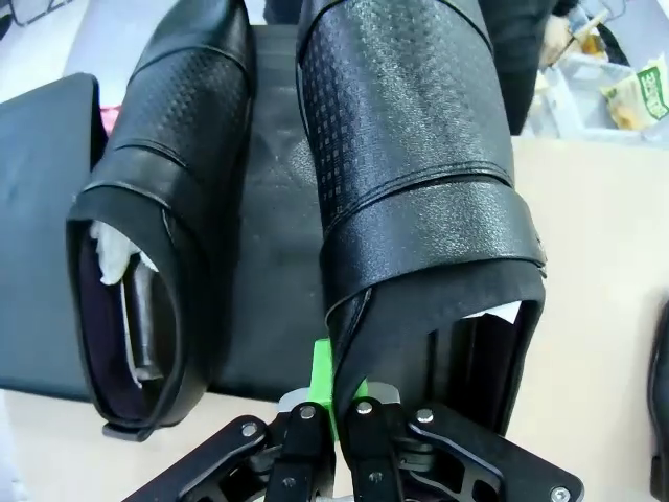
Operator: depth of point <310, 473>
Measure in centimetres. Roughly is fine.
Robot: 8 cm
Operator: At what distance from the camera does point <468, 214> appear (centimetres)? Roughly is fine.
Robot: 9 cm
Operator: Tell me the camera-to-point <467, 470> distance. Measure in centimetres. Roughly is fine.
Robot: 8 cm
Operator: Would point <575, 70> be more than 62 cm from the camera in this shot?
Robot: yes
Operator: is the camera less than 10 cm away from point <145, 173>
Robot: no
